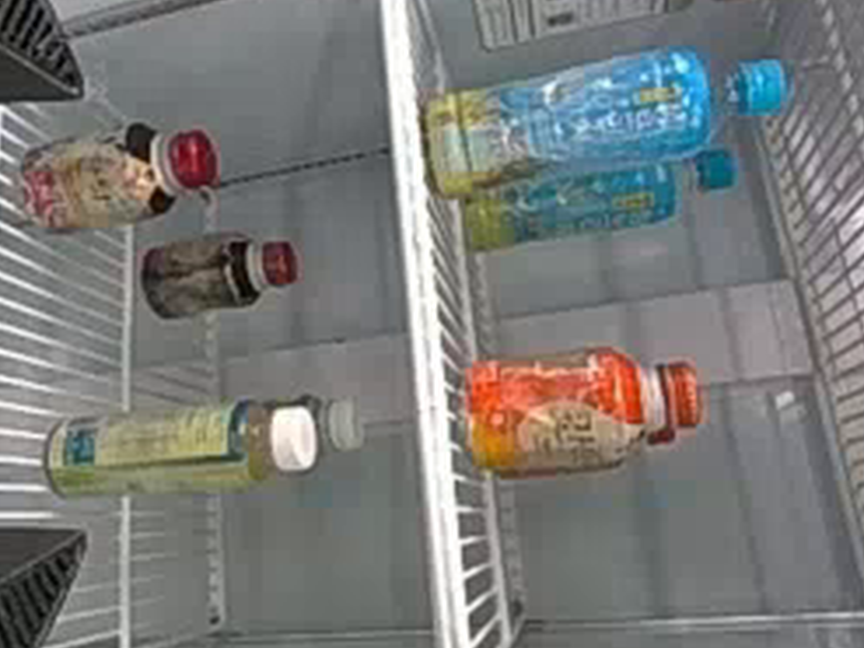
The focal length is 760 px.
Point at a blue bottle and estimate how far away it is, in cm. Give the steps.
Position in the image: (627, 110)
Opposite edges: (597, 64), (615, 168)
Size in pixels = sqrt((615 - 597)^2 + (168 - 64)^2) = 106 px
True size: about 6.1 cm
Depth = focal length * true size / size in pixels = 760 * 6.1 / 106 = 43.7 cm
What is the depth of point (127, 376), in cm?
63.7
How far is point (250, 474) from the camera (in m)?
0.487
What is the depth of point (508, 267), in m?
0.756
